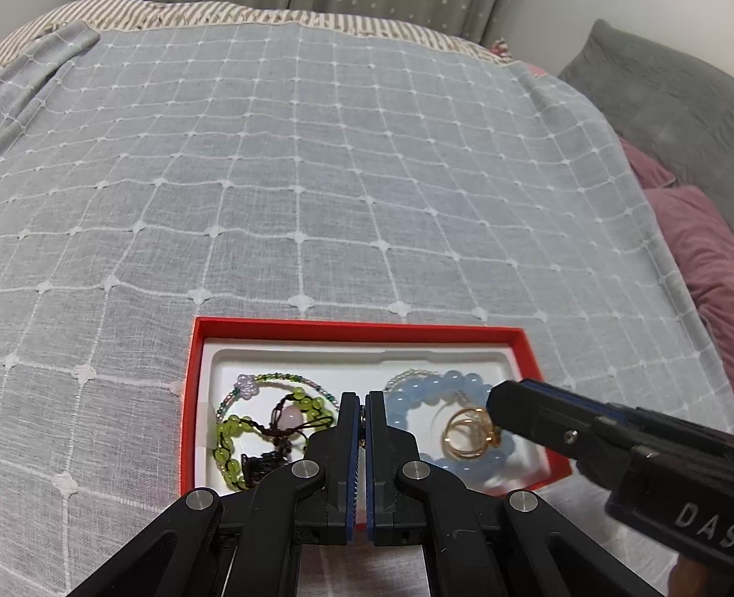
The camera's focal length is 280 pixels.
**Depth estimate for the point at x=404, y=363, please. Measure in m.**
Roughly 0.173 metres

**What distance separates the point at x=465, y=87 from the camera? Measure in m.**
Roughly 0.573 metres

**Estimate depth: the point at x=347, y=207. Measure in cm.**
Roughly 31.9 centimetres

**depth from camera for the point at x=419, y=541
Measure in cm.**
Roughly 6.5 centimetres

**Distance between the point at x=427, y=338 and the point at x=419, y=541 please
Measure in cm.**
Roughly 11.9 centimetres

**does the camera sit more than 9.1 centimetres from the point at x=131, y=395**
Yes

